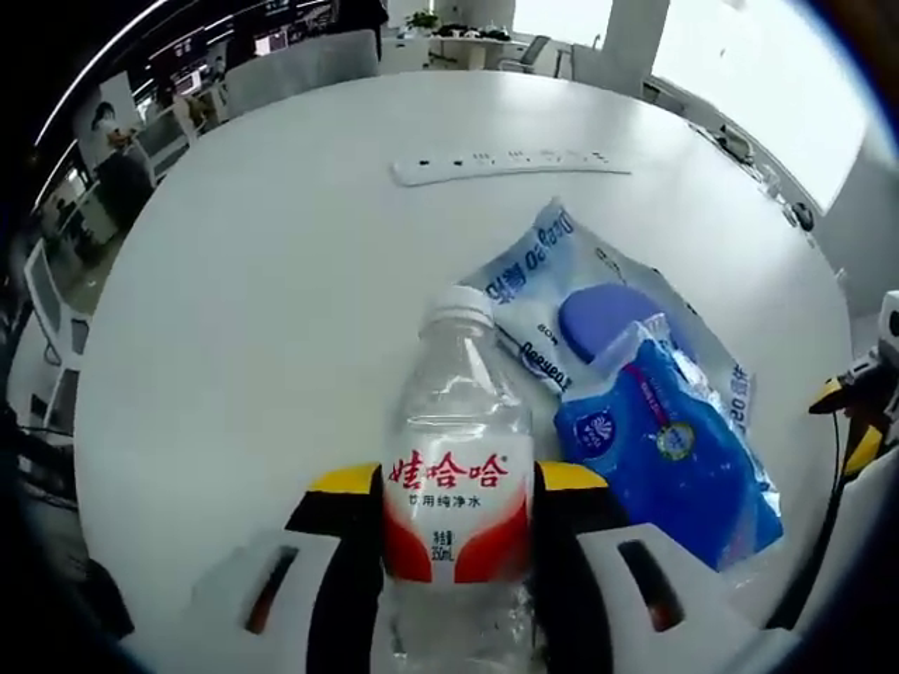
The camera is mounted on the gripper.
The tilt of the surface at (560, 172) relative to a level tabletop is 0°.
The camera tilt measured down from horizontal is 62°.
